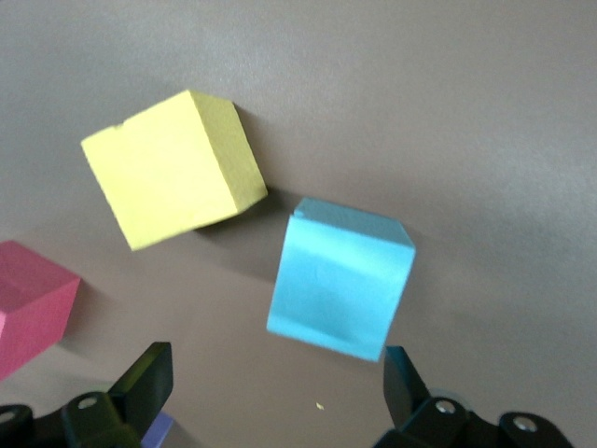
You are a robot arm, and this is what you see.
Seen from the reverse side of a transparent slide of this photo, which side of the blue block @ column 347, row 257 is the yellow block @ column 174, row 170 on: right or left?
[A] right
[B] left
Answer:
[A] right
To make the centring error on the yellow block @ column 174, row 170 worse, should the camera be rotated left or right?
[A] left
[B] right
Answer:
[B] right
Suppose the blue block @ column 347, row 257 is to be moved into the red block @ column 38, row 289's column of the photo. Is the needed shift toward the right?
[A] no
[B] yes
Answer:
[A] no
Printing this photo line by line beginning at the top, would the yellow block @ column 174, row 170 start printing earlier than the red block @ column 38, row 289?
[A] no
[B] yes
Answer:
[B] yes
